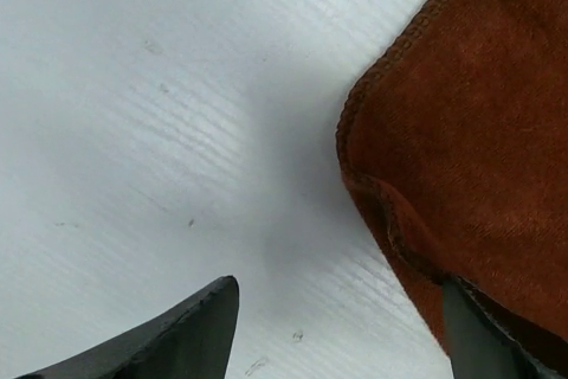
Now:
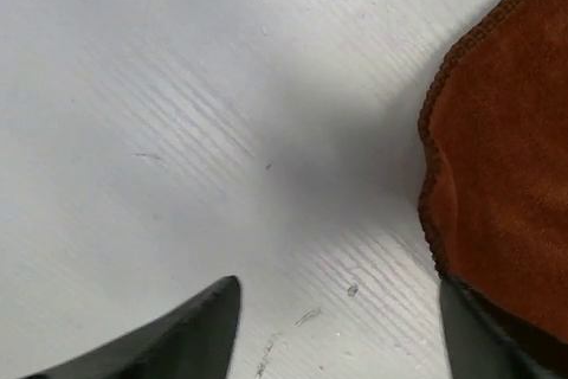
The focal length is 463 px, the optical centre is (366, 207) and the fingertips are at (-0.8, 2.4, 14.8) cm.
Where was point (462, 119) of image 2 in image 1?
[382, 155]
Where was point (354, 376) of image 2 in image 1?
out of view
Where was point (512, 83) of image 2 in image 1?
[433, 112]
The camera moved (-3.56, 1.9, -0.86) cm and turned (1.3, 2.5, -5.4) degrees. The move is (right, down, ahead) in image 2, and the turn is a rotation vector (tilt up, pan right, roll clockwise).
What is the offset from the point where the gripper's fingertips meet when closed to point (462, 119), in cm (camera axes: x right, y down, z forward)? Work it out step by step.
In image 1: (382, 155)
Lens distortion: small
Without the rotation = (382, 155) rotated by (-1.3, -2.5, 5.4) degrees = (366, 166)
Disparity in x = 366 − 462 = -96 px
Pixels from centre = 366 − 366 = 0 px
Depth = (focal length × move right − pixels from centre × move ahead) / disparity = (463 × (-3.56) − 0 × (-0.86)) / (-96) = (-1648.28 − 0) / (-96) = -1648.28 / (-96) = 17.2 cm
Right of the camera = (x − centre x) × depth / focal length = (462 − 366) × 17.2 / 463 = 3.6 cm
Down from the camera = (y − centre y) × depth / focal length = (119 − 207) × 17.2 / 463 = -3.3 cm
From the fingertips = (right, down, depth) − fingertips = (3.6, -3.3, 17.2) − (-0.8, 2.4, 14.8) = (4.4, -5.7, 2.4) cm
Is that point where the fingertips would close? no
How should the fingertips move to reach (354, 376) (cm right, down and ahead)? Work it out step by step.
In image 1: out of view, so can't triangulate
Depth ≈ 20.6 cm
Right of the camera = (x − centre x) × depth / focal length = (354 − 366) × 20.6 / 463 = -0.5 cm
Down from the camera = (y − centre y) × depth / focal length = (376 − 207) × 20.6 / 463 = 7.5 cm
From the fingertips = (right, down, depth) − fingertips = (-0.5, 7.5, 20.6) − (-0.8, 2.4, 14.8) = (0.3, 5.1, 5.8) cm
Is that point where the fingertips would close? no
